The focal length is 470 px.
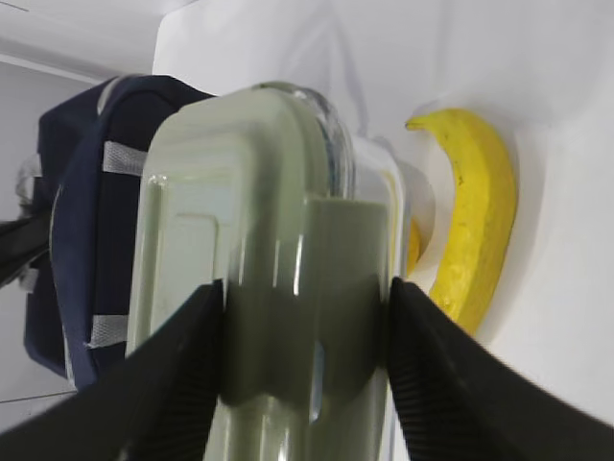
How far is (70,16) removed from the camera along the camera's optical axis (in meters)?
0.81

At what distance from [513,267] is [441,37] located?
192 millimetres

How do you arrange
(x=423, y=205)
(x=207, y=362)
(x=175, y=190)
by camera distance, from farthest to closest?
(x=423, y=205) > (x=175, y=190) > (x=207, y=362)

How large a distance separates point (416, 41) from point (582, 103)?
0.15 meters

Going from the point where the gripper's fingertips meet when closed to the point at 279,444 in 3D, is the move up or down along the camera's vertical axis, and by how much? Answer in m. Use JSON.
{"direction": "down", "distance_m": 0.027}

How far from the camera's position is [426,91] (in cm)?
39.2

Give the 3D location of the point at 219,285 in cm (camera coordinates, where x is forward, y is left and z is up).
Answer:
(11.3, 2.2, -1.7)

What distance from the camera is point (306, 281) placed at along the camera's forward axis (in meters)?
0.11

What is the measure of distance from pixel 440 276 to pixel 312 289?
9.35 inches

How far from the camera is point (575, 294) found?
29.6cm

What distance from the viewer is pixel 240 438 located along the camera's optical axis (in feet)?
0.37

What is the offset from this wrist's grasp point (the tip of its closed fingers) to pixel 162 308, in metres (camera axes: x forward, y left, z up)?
(0.034, 0.047, -0.006)

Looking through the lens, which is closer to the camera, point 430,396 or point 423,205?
point 430,396

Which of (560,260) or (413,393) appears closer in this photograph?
(413,393)

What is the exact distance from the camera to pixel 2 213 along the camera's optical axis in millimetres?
1017

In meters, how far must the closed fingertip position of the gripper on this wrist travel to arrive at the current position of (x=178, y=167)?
0.06

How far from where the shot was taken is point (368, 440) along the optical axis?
117mm

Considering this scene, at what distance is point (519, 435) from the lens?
60mm

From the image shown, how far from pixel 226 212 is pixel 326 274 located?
1.40 inches

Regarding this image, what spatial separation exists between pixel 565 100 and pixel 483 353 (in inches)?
11.13

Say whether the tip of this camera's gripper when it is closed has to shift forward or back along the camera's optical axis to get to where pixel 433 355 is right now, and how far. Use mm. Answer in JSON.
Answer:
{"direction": "back", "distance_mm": 37}

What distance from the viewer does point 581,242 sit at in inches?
11.66

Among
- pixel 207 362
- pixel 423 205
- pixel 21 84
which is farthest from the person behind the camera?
pixel 21 84

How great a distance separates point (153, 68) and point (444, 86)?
58.7 centimetres

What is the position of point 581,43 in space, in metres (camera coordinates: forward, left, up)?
(0.306, -0.176, 0.109)

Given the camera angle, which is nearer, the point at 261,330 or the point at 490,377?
the point at 490,377

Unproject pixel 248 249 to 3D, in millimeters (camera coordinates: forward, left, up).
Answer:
(113, 15, -9)
